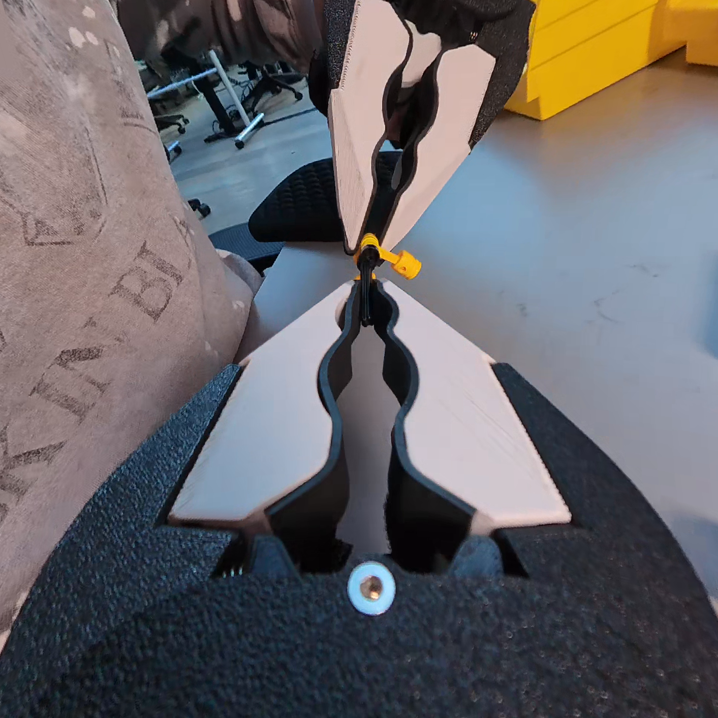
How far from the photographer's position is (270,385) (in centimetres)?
9.1

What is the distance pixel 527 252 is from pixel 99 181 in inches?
10.09

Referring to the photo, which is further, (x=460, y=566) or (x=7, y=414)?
(x=7, y=414)

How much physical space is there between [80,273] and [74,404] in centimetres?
6.5

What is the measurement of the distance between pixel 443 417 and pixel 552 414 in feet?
0.073

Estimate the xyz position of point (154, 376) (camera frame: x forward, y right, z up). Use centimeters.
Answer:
(23.4, -11.3, -0.9)

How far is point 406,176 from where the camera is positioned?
0.562ft

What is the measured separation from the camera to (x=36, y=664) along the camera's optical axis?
2.07 inches

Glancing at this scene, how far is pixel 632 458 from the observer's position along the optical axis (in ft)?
0.545

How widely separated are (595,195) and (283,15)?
0.261m

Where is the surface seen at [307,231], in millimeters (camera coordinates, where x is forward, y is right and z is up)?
(366, -46, 117)

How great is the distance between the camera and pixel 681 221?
9.07 inches

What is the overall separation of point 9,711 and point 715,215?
0.323 meters

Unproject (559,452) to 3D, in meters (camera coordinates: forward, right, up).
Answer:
(0.075, 0.037, -0.017)

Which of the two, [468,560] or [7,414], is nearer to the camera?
[468,560]

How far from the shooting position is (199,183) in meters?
2.848

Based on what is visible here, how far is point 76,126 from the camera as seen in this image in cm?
20.8

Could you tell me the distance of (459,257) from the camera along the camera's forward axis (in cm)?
28.3

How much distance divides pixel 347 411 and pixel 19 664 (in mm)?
186

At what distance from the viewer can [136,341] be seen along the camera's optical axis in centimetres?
22.9
